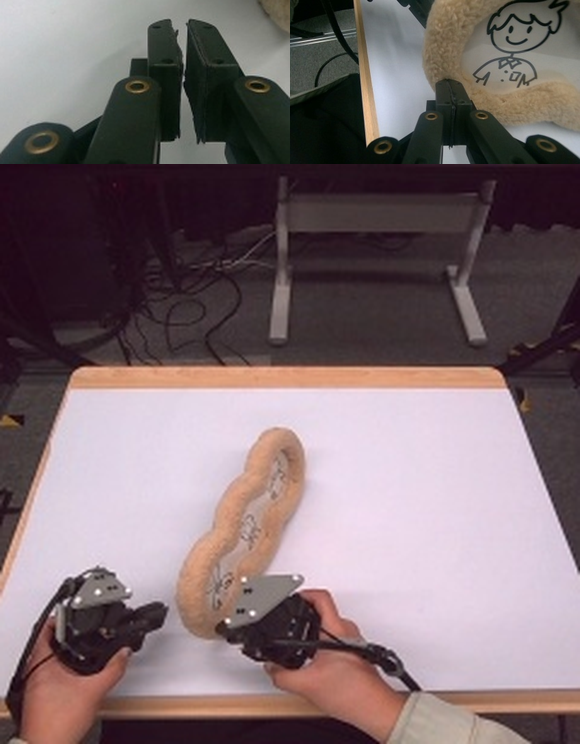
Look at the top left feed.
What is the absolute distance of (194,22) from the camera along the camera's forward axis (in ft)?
0.36

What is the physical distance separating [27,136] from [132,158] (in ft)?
0.08

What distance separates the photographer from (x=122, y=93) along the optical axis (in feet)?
0.25

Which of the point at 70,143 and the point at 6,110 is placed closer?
the point at 70,143

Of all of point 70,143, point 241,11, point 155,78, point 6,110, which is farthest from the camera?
point 241,11

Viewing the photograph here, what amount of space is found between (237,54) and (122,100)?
93 mm

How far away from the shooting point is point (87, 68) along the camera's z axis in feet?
0.44

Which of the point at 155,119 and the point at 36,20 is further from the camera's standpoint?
the point at 36,20

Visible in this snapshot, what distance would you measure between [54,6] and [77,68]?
0.04 m

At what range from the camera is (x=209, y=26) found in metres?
0.10

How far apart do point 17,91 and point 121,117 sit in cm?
7.9

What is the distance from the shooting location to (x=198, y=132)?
90mm

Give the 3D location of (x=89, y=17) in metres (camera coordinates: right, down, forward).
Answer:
(-0.029, -0.034, 0.144)

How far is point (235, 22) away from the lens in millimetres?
151

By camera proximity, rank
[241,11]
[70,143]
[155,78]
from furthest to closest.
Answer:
[241,11], [155,78], [70,143]

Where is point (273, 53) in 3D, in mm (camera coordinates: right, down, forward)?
(70, -16, 147)

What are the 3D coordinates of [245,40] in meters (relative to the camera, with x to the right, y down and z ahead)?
(0.055, -0.023, 0.148)

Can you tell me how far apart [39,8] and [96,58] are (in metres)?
0.04

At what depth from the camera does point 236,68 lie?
0.263ft

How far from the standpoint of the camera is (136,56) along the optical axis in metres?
0.14

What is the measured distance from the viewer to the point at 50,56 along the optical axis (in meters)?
0.13

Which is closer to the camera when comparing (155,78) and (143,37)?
(155,78)

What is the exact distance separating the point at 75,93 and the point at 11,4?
58 mm
